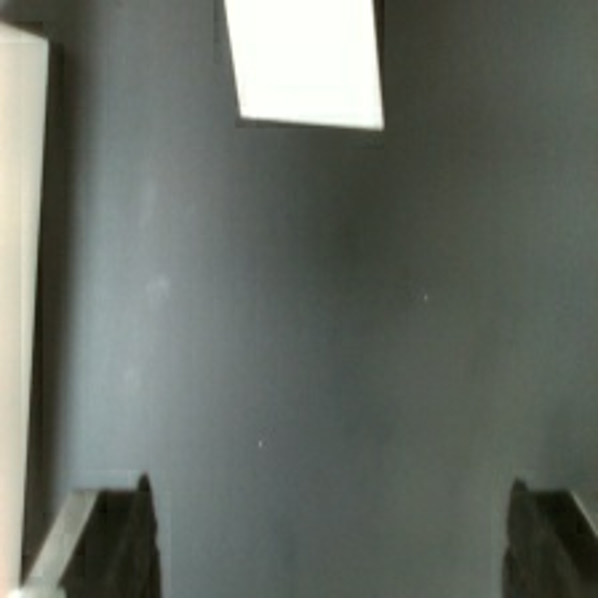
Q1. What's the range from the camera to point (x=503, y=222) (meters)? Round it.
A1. 0.14m, roughly.

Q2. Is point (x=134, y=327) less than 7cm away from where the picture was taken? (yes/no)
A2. no

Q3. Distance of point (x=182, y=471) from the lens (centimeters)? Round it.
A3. Somewhere near 16cm.

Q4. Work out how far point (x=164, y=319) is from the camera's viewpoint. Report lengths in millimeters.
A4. Approximately 150mm.

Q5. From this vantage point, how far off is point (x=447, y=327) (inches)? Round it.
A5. Approximately 6in.

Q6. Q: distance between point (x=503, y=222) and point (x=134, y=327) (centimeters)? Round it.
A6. That's roughly 13cm.

